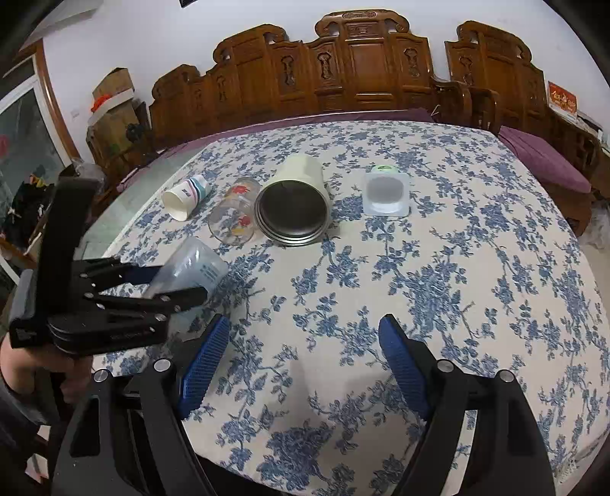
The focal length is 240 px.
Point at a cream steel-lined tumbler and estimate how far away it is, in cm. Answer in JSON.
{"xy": [296, 202], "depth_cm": 29.8}
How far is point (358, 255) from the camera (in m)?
0.268
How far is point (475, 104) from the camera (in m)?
0.570
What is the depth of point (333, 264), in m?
0.267
